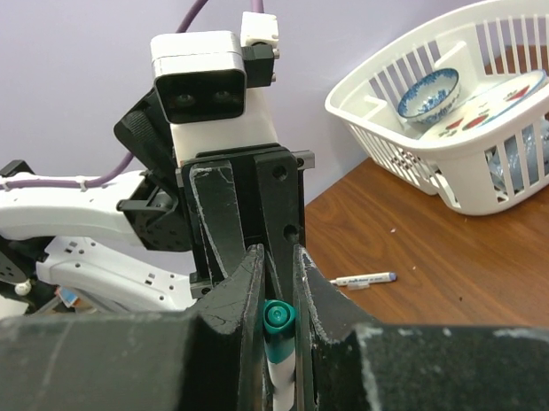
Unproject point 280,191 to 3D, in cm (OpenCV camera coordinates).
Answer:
(0.3, -0.7, 18.5)

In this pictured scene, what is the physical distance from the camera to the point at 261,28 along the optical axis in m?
0.180

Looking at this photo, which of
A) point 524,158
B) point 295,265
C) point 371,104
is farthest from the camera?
point 371,104

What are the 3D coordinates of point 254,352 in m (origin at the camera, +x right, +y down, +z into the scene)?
(-0.005, 0.037, 0.088)

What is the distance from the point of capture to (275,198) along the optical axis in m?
0.185

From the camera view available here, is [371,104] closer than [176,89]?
No

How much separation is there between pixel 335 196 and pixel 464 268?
1.046 ft

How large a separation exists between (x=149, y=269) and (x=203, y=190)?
1.069 feet

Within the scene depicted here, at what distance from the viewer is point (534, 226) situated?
0.432m

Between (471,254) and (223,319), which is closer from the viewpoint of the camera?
(223,319)

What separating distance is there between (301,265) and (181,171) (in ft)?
0.313

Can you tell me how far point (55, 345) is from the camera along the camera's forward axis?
0.107 ft

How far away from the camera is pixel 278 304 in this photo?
12.1cm

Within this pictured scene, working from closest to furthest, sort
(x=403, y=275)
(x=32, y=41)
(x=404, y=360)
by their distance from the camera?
1. (x=404, y=360)
2. (x=403, y=275)
3. (x=32, y=41)

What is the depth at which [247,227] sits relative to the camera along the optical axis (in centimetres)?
19.8

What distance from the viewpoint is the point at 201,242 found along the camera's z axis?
0.205 m

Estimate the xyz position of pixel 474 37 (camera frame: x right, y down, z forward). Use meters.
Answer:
(0.368, -0.310, 0.634)

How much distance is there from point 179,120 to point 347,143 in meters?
0.629

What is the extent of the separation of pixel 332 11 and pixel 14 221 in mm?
610

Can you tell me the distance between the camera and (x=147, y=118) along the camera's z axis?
24.4 cm

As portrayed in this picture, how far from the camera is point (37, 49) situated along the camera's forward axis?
54.1 cm

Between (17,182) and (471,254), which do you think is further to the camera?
(471,254)
